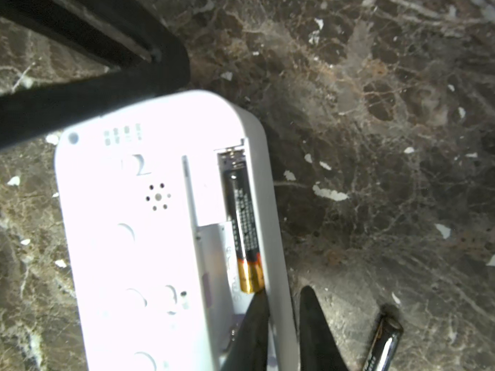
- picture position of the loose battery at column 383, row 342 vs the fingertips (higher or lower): lower
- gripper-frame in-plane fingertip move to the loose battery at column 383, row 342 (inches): 1.9 to the right and 1.5 down
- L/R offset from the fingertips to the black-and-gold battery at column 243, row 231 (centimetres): 1.4 to the left
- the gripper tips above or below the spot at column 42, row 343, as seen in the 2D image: above
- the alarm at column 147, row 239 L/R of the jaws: left
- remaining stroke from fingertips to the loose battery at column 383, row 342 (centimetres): 0.6
